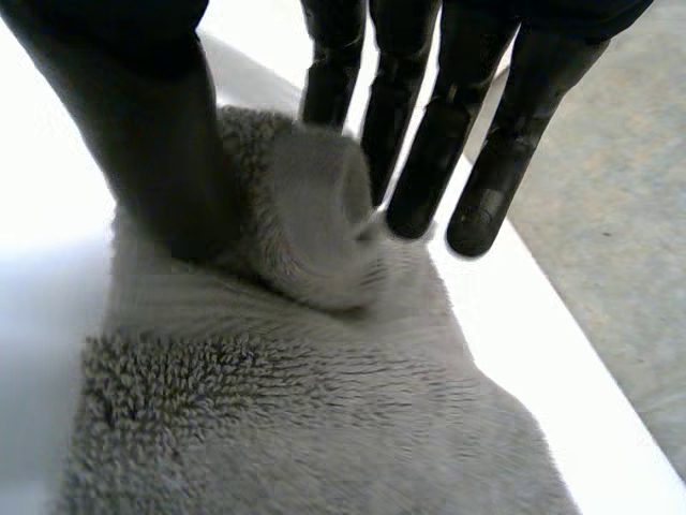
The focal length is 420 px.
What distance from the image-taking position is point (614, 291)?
559mm

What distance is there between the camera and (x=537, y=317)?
499mm

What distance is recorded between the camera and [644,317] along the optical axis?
52.9 centimetres

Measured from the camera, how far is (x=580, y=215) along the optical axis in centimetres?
61.4

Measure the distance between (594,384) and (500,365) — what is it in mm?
193

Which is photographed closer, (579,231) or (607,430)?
(607,430)

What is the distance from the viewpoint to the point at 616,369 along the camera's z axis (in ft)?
1.757

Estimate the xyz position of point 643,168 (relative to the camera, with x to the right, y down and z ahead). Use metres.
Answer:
(0.414, -0.115, 0.568)

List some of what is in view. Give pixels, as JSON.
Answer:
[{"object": "towel", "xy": [323, 430]}]

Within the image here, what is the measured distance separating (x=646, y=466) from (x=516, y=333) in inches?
7.60

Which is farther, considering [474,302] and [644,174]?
[644,174]

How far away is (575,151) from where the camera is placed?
64.1cm

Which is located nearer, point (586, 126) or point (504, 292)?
point (504, 292)

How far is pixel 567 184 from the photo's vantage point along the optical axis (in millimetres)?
639

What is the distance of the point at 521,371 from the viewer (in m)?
0.391

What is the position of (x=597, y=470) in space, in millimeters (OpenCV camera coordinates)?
(223, 187, 361)

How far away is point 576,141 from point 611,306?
0.258 m
